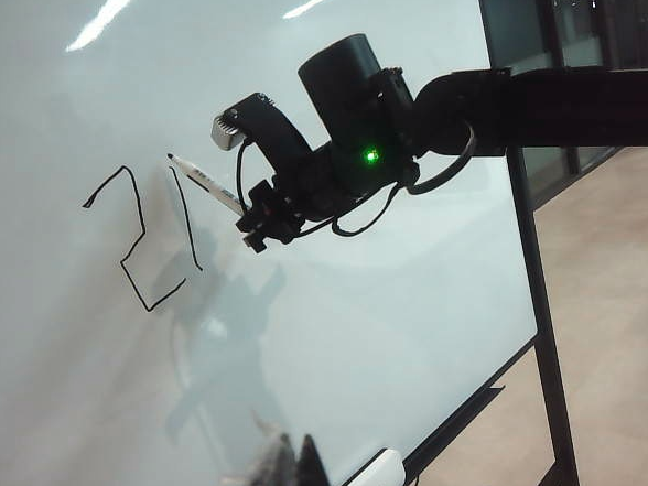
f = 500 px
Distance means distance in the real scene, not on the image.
straight-line distance pixel (x=425, y=287) to pixel (x=217, y=40) ... 47.7 centimeters
depth to pixel (x=310, y=52) ... 65.4 centimeters
pixel (x=368, y=95)-to-pixel (x=425, y=287) depth gap ... 43.6 centimeters
which farther pixel (x=438, y=434) vs pixel (x=560, y=8) ... Pixel (x=560, y=8)
pixel (x=217, y=40) vs pixel (x=575, y=392) farther ... Pixel (x=575, y=392)
pixel (x=438, y=434) → pixel (x=575, y=392) length ... 129.0 centimeters
pixel (x=368, y=95) → pixel (x=310, y=52) length ... 31.5 centimeters
